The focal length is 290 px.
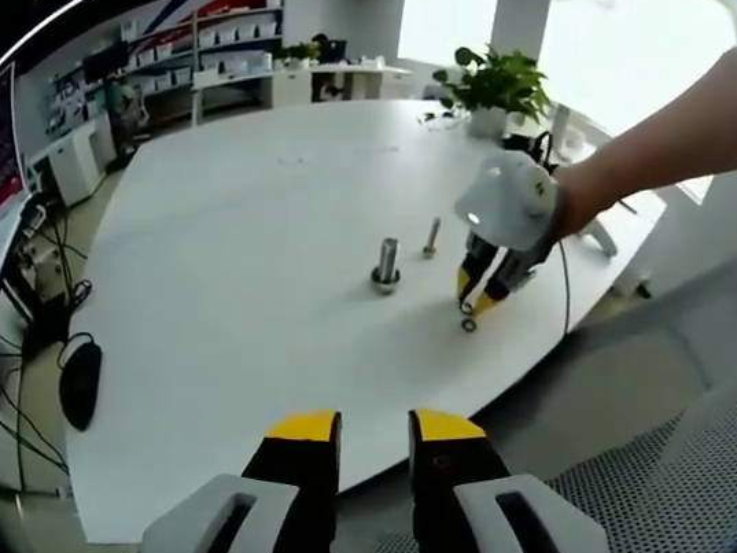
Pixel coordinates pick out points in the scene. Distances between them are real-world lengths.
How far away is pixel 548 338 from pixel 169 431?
445 millimetres

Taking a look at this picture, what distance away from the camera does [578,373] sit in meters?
0.274

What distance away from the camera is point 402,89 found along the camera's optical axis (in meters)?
2.941

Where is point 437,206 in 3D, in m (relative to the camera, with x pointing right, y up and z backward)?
(0.123, 0.126, -0.502)

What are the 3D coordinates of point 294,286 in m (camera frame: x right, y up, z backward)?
(-0.091, -0.012, -0.348)

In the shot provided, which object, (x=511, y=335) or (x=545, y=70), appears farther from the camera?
(x=545, y=70)

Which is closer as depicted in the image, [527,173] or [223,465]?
[527,173]

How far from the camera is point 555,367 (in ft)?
0.935

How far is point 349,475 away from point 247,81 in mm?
5435

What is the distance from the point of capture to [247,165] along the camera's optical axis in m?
0.586

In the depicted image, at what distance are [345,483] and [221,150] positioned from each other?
0.787 metres

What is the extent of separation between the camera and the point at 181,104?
3.463 meters

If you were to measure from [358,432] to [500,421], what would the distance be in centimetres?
14.0

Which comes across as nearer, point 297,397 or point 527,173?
point 527,173

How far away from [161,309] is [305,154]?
19.02 inches

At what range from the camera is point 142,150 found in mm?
725

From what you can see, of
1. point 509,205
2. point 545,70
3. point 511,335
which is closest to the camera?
point 509,205

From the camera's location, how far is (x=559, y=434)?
0.223m

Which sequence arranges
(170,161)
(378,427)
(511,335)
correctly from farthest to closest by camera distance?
1. (170,161)
2. (511,335)
3. (378,427)

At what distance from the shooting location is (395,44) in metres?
3.294

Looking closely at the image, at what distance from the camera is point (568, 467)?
0.633 ft

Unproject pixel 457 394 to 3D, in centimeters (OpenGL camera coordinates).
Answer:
(8.9, -11.7, -26.4)

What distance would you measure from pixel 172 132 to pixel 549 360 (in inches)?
184.34
